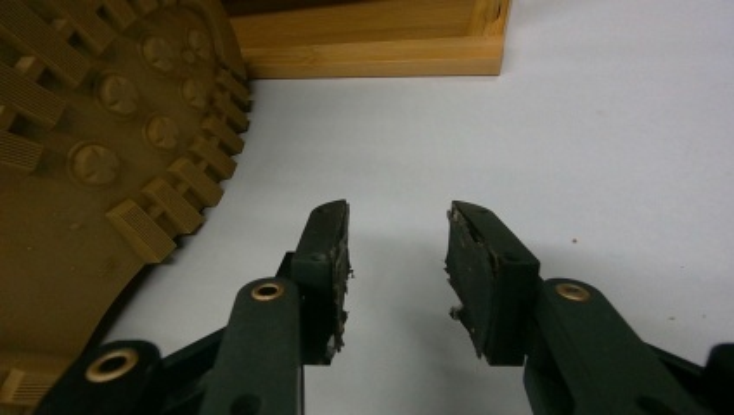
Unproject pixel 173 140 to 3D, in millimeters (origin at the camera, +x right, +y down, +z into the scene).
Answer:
(-83, -29, 162)

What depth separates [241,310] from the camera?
0.211 feet

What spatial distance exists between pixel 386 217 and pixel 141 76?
112 millimetres

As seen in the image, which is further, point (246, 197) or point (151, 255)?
point (246, 197)

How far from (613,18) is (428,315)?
0.623 feet

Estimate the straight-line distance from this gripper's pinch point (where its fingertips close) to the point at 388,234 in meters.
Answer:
0.043

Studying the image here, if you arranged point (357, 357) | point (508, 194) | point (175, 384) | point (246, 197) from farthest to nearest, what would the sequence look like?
point (246, 197) → point (508, 194) → point (357, 357) → point (175, 384)

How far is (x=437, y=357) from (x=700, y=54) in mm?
182

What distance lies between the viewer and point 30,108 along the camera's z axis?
4.46 inches

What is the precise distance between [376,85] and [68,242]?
0.527 ft

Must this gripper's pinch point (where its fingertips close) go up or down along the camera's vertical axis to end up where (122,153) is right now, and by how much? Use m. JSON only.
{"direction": "up", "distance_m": 0.027}

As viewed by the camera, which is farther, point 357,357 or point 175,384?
point 357,357

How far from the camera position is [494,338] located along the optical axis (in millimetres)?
75

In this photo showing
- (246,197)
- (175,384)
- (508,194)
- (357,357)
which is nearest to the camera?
(175,384)

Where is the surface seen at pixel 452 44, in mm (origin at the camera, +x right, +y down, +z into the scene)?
(46, -87, 199)

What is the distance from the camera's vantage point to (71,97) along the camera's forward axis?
0.408 feet

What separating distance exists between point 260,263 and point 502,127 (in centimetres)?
12.5

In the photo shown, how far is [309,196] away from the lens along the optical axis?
0.178m

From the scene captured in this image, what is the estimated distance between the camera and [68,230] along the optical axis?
0.427 feet

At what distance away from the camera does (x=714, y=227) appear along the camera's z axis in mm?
125

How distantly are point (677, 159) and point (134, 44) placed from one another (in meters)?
0.213

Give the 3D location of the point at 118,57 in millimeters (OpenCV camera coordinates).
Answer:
(-91, -55, 138)

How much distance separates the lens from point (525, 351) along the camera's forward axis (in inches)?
2.92

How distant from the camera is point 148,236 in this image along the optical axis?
15.5 centimetres

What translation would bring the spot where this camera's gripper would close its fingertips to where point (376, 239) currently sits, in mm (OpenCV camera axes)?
(-5, 7, 43)

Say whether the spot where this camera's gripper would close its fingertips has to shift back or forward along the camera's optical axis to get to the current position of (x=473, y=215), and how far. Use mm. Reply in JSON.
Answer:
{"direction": "back", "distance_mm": 22}

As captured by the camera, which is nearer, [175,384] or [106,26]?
[175,384]
